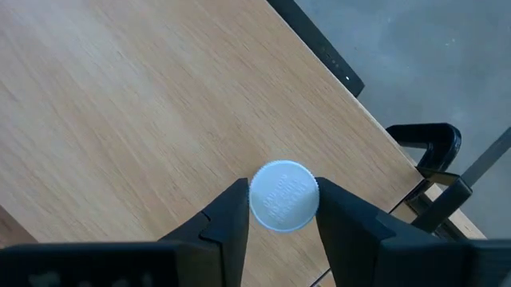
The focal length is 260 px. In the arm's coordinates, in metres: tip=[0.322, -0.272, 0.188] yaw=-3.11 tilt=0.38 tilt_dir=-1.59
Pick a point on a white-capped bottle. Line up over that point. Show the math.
White-capped bottle: at (283, 195)
Going straight down, the gripper lands at: (284, 188)
Offset right in the image: about -0.002 m
Offset up in the image: about -0.001 m
Image right, in the arm's axes = (cos(yaw), sin(yaw)) = (cos(-3.11), sin(-3.11)) = (-1.000, -0.032)
Image up, in the arm's axes = (-sin(yaw), cos(yaw)) = (0.032, -1.000)
Move = offset right * image right + offset up * image up = -0.002 * (-1.000, -0.032) + (-0.001) * (0.032, -1.000) = (0.002, 0.001) m
Goal = tip + move = (0.322, -0.272) + (0.002, 0.001) = (0.324, -0.271) m
Distance to move = sqrt(0.002^2 + 0.001^2) = 0.002 m
Lined up to begin with (within 0.02 m)? 0.002 < 0.02, so yes
